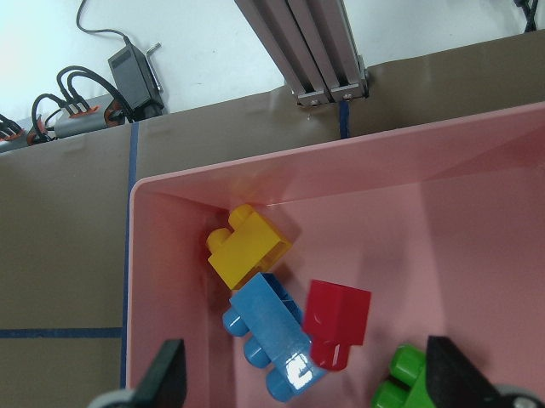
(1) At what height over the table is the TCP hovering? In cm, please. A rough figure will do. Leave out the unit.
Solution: 19
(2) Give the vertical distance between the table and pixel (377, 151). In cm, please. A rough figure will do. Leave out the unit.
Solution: 8
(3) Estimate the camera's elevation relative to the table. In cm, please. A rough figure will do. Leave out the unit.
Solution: 35
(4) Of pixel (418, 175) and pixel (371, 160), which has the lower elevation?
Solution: pixel (418, 175)
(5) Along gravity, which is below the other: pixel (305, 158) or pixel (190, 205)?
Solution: pixel (190, 205)
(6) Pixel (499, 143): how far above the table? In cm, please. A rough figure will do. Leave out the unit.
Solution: 6
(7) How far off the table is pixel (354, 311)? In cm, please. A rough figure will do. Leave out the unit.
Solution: 9
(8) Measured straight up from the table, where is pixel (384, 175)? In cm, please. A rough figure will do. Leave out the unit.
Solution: 3
